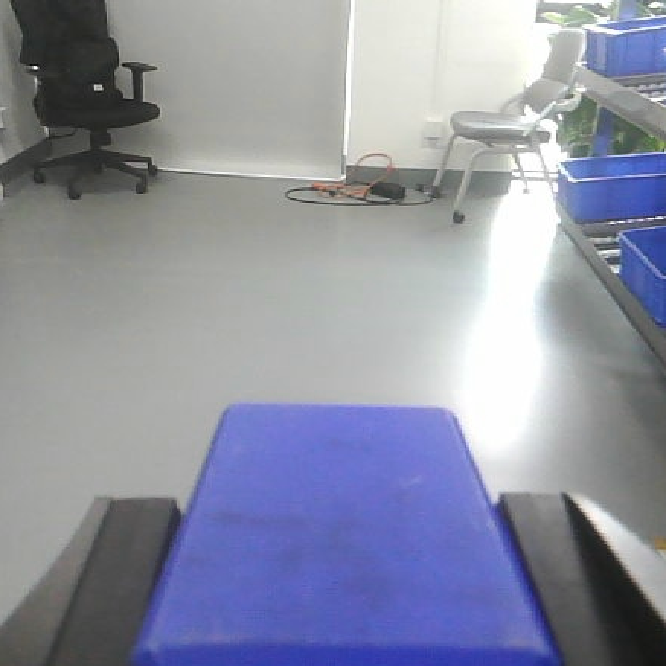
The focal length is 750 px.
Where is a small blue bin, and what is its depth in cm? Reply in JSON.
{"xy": [617, 186], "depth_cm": 287.4}
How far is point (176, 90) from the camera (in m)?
3.875
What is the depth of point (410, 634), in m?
0.076
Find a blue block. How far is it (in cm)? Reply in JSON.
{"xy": [343, 590], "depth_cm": 8.2}
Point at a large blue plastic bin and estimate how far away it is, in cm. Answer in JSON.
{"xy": [662, 250], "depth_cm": 233.1}
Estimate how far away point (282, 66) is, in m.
3.785
